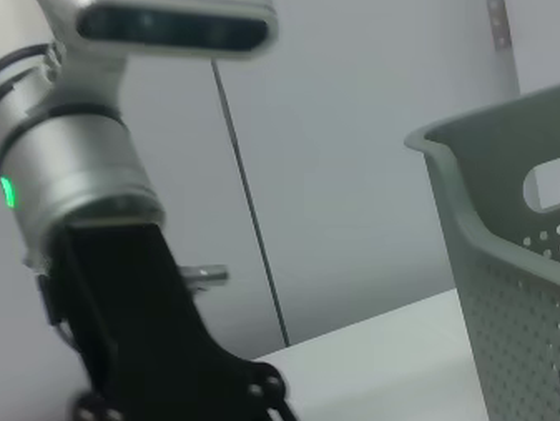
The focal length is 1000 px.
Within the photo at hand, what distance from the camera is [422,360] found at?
0.748 meters

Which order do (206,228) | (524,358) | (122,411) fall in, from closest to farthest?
(122,411) → (524,358) → (206,228)

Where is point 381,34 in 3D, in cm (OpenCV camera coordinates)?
(8.6, -14.9, 86.2)

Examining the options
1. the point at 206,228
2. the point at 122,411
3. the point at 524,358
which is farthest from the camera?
the point at 206,228

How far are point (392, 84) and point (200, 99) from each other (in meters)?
0.167

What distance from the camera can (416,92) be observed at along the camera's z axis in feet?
2.877

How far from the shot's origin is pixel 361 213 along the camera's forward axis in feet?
2.921

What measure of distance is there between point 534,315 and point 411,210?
48.8 centimetres

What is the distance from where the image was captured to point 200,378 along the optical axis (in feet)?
1.290

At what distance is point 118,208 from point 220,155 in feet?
1.409

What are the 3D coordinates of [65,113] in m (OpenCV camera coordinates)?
(-0.094, -0.042, 0.442)

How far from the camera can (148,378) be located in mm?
382

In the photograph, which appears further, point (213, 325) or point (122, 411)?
point (213, 325)

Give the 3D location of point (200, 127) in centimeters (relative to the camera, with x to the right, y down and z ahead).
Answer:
(-6.7, -7.0, 84.7)

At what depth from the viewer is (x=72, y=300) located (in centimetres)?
40.2

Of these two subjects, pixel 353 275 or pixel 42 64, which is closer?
pixel 42 64

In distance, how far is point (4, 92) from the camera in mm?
446

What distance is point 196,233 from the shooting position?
0.862 meters

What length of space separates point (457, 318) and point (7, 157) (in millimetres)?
467

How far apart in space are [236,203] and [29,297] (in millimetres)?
191

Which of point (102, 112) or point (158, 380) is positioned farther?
point (102, 112)

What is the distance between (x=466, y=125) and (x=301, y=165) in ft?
1.157

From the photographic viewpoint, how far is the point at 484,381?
1.674 ft
